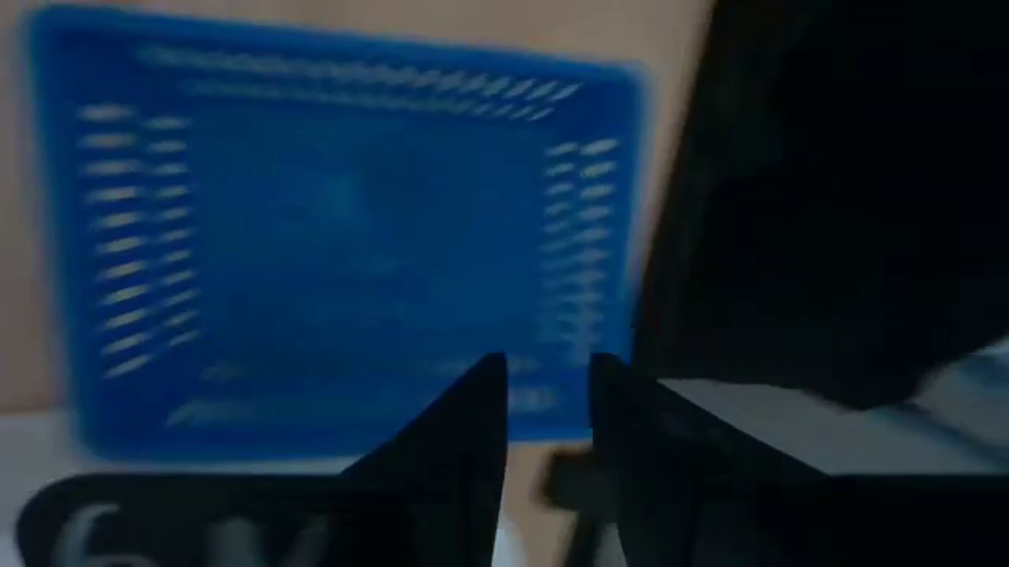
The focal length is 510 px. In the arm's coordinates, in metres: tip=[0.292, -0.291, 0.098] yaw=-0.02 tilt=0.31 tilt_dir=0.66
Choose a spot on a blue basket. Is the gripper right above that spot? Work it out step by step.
Blue basket: at (341, 251)
Going straight down, the gripper lands at: (474, 298)
Offset right in the image ≈ -0.050 m
Offset up in the image ≈ 0.020 m
Image right, in the arm's axes = (cos(yaw), sin(yaw)) = (cos(-0.02), sin(-0.02)) = (1.000, -0.020)
Image up, in the arm's axes = (-sin(yaw), cos(yaw)) = (0.020, 1.000)
Move = offset right × image right + offset up × image up = -0.050 × (1.000, -0.020) + 0.020 × (0.020, 1.000) = (-0.050, 0.021) m
Goal = tip + move = (0.292, -0.291) + (-0.050, 0.021) = (0.242, -0.270) m
Distance to move = √((-0.050)² + 0.021²) = 0.054 m
Lined up (within 0.02 m)? 0.054 ≥ 0.02, so no
